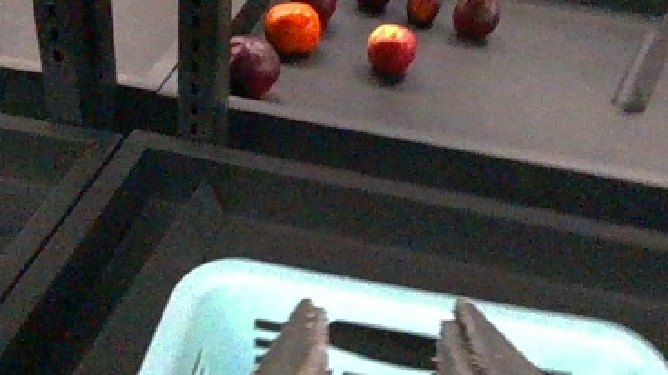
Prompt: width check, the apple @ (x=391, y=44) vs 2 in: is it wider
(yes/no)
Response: Yes.

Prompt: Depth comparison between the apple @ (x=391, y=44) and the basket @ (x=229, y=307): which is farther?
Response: The apple.

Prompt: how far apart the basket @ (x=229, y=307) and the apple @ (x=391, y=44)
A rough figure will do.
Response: 28 in.

